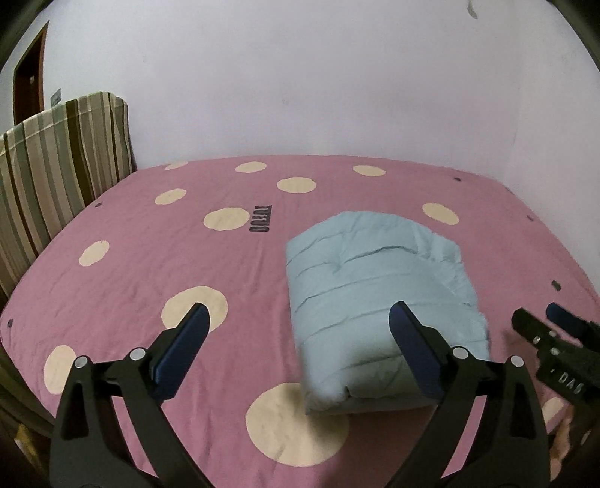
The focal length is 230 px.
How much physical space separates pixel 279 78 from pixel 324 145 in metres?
0.317

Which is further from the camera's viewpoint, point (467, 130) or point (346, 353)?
point (467, 130)

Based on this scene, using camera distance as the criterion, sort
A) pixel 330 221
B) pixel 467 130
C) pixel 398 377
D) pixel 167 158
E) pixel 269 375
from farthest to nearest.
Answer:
pixel 167 158 > pixel 467 130 > pixel 330 221 > pixel 269 375 > pixel 398 377

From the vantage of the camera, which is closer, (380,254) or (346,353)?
(346,353)

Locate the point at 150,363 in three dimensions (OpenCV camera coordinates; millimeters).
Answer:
(-56, 44, 64)

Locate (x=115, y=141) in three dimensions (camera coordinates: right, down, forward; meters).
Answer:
(-0.917, -0.506, 0.790)

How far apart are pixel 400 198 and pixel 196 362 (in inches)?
23.95

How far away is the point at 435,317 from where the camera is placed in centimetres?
19.4

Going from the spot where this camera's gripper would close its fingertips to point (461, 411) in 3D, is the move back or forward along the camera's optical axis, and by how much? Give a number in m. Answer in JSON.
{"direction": "back", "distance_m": 0.090}

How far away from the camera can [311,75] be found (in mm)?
674

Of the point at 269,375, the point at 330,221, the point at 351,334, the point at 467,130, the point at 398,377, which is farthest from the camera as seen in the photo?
the point at 467,130

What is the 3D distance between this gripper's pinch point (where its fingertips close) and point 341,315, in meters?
0.101

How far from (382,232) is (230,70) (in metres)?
0.835

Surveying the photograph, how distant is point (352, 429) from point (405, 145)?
36.13 inches

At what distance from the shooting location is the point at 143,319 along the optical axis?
0.305m

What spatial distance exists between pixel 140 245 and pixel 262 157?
56.2cm

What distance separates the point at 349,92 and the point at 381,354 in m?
0.839

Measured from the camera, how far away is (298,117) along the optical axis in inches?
30.72

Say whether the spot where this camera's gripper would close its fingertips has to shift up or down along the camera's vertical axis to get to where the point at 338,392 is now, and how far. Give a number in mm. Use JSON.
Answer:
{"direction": "down", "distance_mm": 88}

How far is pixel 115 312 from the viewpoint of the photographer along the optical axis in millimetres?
309

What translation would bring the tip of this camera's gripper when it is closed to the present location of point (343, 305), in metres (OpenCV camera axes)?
(0.045, 0.028, 0.097)

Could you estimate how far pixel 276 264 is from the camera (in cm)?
40.9

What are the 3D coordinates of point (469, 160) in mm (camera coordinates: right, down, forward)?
(741, -363, 766)

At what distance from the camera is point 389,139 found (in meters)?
0.786

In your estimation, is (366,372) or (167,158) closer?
(366,372)

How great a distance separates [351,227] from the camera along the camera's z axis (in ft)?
1.102

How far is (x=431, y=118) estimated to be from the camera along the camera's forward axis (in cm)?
70.1
